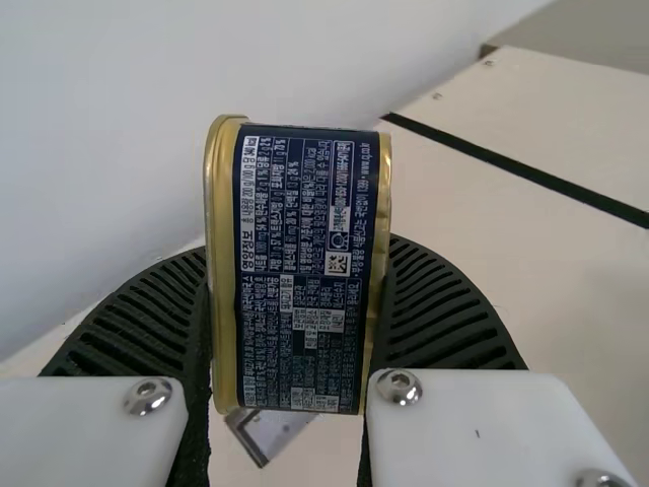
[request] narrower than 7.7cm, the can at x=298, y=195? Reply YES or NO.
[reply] YES
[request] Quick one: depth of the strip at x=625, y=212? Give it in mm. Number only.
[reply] 413
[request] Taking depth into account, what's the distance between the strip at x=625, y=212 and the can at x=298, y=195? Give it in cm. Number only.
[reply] 45.0
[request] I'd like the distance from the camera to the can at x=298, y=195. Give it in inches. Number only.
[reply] 3.9
